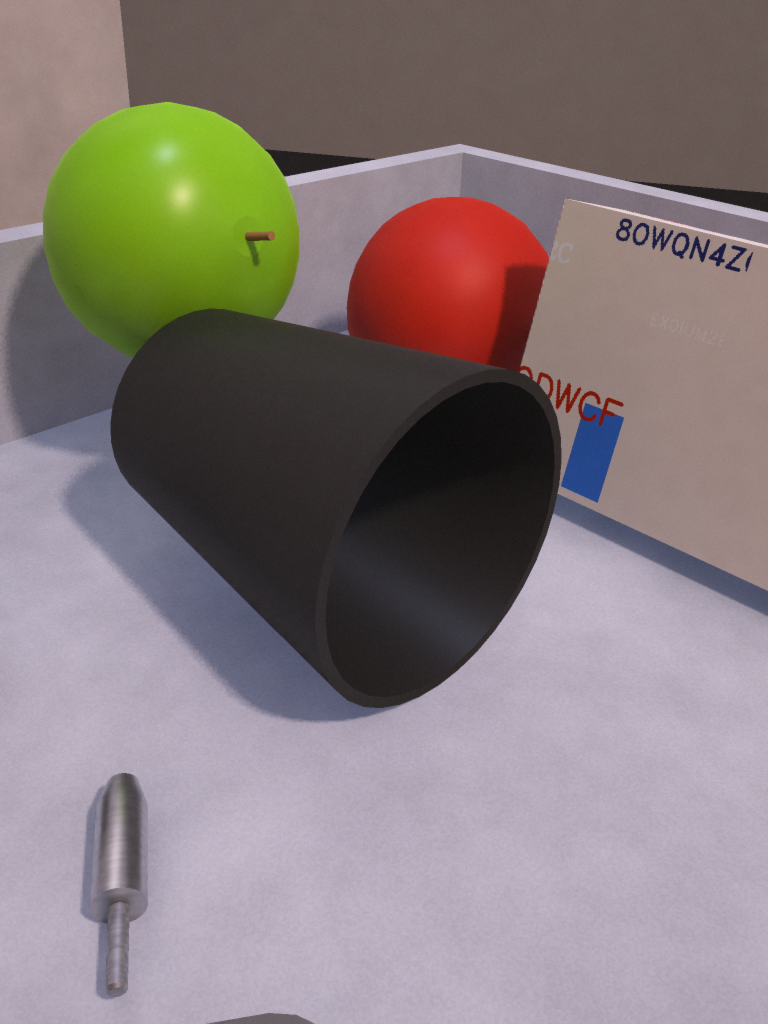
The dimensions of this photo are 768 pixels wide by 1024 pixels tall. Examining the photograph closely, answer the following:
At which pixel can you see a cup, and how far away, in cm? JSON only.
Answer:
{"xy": [297, 465], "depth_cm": 20.9}

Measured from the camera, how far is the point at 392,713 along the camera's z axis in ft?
0.81

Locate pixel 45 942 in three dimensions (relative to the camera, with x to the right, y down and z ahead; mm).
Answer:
(-65, 83, 189)

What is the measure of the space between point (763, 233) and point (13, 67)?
548 mm

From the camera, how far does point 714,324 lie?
28.0 centimetres

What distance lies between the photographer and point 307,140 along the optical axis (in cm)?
363.2

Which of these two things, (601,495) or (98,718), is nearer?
(98,718)

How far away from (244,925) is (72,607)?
0.386 ft

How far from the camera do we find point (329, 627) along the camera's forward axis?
259 mm

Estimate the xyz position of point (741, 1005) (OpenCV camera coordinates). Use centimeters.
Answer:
(6.7, 9.2, 18.2)

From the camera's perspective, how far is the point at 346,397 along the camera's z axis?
213mm

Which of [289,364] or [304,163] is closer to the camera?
[289,364]

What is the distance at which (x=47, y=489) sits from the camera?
332 millimetres

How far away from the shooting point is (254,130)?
12.003ft

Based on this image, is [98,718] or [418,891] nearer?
[418,891]

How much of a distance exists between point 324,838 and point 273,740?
0.105 ft

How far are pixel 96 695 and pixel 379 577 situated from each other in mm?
83

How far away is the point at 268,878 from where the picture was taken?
0.20 metres
